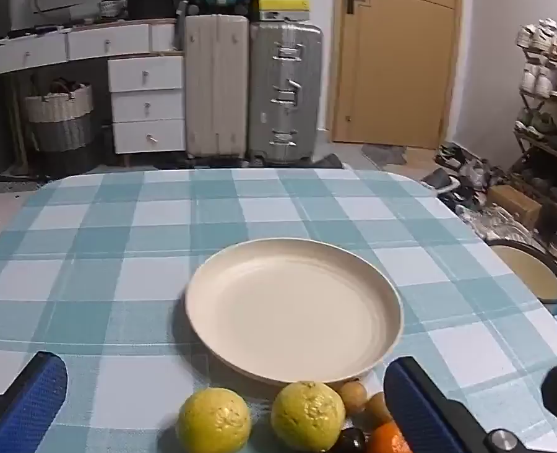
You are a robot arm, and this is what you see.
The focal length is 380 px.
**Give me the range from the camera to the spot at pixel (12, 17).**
155.8 cm from the camera.

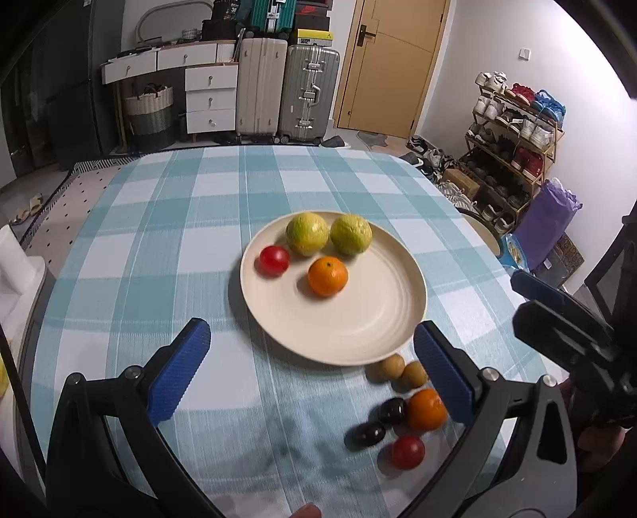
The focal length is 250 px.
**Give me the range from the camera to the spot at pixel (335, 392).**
18.3 cm from the camera.

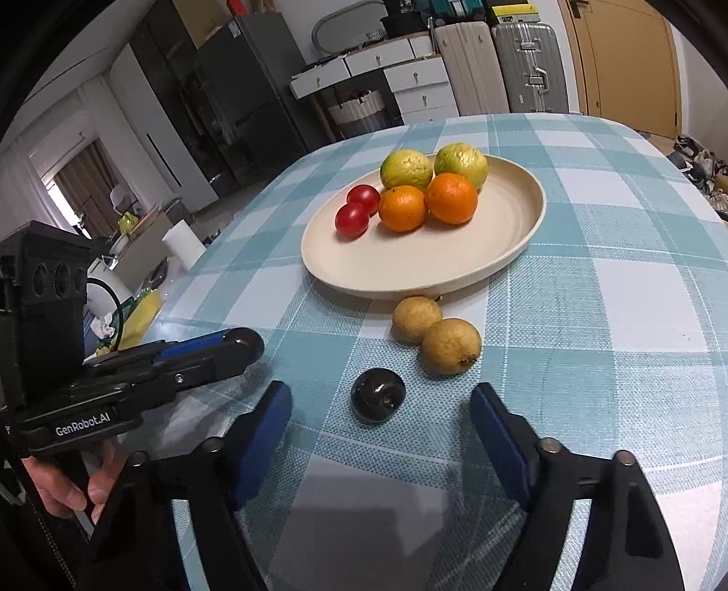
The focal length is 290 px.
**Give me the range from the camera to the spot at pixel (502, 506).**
8.4 cm from the camera.

